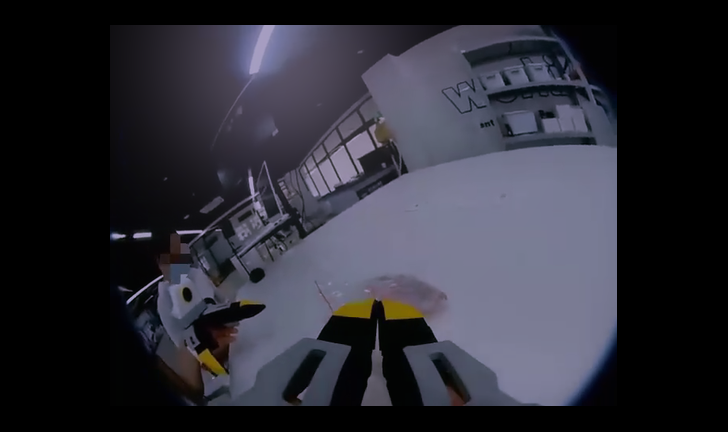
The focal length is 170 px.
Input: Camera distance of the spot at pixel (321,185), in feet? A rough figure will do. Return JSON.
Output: {"result_ft": 18}
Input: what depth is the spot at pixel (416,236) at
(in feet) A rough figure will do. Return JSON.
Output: {"result_ft": 1}
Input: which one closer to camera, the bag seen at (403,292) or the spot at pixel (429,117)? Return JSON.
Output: {"result": "bag seen at (403,292)"}
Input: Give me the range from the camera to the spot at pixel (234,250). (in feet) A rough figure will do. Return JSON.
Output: {"result_ft": 8}
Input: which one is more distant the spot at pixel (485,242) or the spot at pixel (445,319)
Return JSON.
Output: {"result": "spot at pixel (485,242)"}
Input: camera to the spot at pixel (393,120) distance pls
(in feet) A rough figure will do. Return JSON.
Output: {"result_ft": 8}
